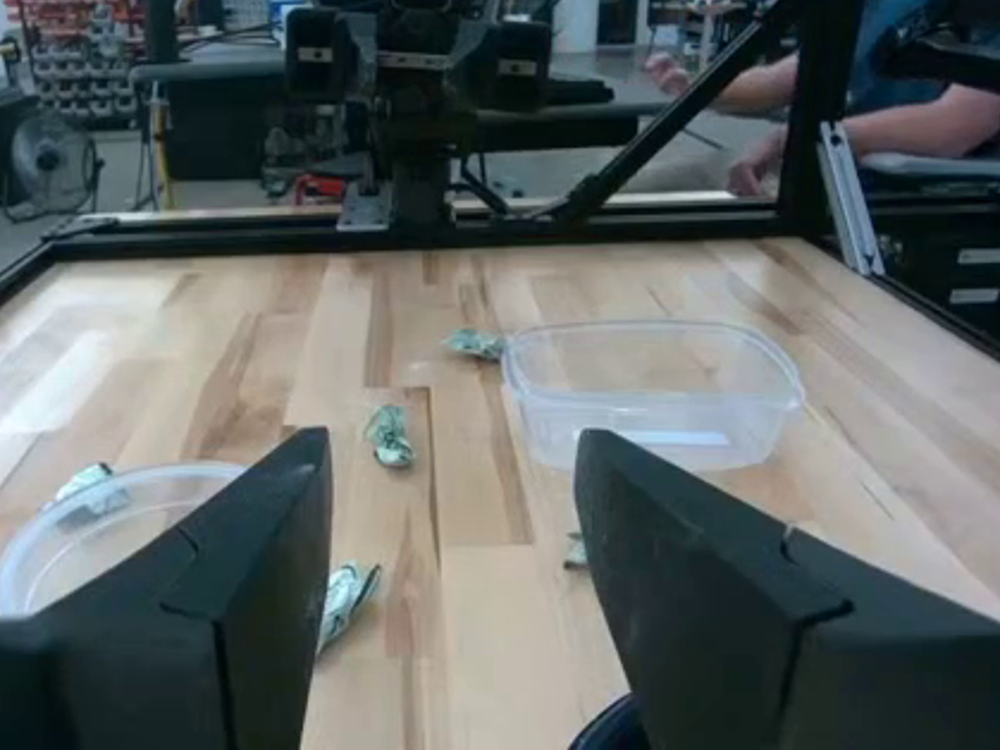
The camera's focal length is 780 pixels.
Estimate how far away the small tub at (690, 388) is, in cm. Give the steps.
Actual size: about 15.7 cm
Opposite edges: (513, 393), (802, 398)
Size in pixels = sqrt((802 - 513)^2 + (398 - 393)^2) = 289 px
Distance = focal length * actual size / size in pixels = 780 * 15.7 / 289 = 42.4 cm
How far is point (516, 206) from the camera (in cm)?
73.6
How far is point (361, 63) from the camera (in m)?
0.567
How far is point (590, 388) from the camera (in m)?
0.469
